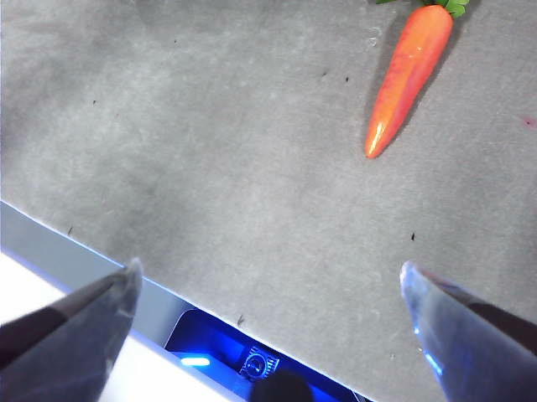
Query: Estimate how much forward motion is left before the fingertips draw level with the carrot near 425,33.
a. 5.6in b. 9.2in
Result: b
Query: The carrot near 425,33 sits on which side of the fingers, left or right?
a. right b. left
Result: a
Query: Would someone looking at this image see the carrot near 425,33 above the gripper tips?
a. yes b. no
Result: a
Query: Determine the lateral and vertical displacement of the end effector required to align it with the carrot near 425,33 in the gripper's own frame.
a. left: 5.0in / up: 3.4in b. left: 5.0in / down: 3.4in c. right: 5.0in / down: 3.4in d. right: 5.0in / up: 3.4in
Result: d
